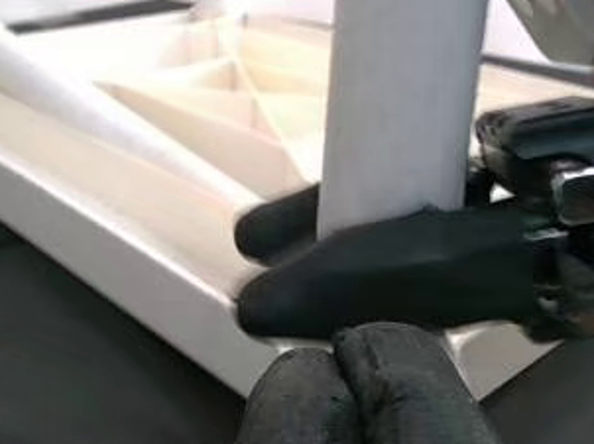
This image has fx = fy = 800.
Distance of the spot at pixel (140,95) from the lens? 18.0 inches.
How far does the camera sit from the spot at pixel (445,291)? 7.2 inches.
What's the range from the camera to the spot at pixel (471,10)? 7.2 inches.
What's the depth to the spot at pixel (482,224)? 7.3 inches.
Which has the lower depth value, the spot at pixel (209,8) or the spot at pixel (512,270)? The spot at pixel (512,270).
How far back from the lens is the spot at pixel (423,427)? 2.7 inches.
